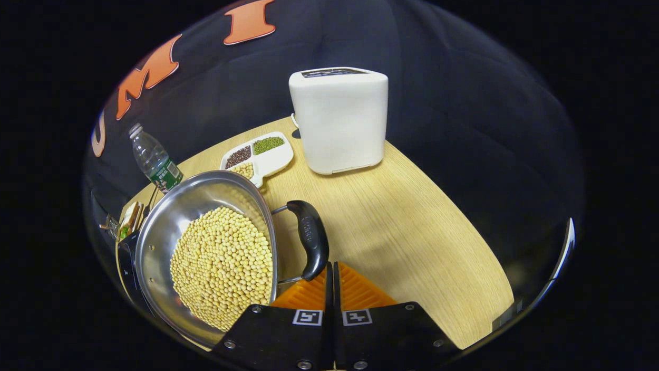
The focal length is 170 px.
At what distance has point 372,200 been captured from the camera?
0.684 feet

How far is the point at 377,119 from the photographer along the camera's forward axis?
177 millimetres

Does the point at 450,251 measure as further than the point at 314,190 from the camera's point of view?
No

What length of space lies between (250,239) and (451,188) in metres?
0.682

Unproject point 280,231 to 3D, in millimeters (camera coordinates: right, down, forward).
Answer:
(-60, 64, 193)

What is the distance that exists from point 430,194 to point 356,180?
0.356 feet

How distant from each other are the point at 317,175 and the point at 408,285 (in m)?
0.207

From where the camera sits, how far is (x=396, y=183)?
0.733ft

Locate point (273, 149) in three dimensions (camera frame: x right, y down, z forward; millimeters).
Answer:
(-107, -78, 303)

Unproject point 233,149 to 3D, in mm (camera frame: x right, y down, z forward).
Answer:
(-222, -96, 341)

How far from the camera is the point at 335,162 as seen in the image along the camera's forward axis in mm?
219

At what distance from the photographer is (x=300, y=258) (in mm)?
165

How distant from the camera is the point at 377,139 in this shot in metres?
0.201

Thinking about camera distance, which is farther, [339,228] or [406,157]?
[406,157]

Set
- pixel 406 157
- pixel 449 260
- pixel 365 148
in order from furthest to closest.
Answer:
pixel 406 157 > pixel 365 148 > pixel 449 260

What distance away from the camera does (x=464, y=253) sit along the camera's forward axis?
5.26 inches

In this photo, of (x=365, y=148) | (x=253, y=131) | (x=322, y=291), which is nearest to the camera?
(x=322, y=291)

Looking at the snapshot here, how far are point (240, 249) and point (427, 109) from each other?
682 mm

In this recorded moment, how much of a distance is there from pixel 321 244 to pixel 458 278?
0.520 ft

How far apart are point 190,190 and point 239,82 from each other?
40.7 centimetres

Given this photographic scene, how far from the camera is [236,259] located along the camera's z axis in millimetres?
165

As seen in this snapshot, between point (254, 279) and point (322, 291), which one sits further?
point (254, 279)

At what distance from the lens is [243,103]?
43.3 centimetres
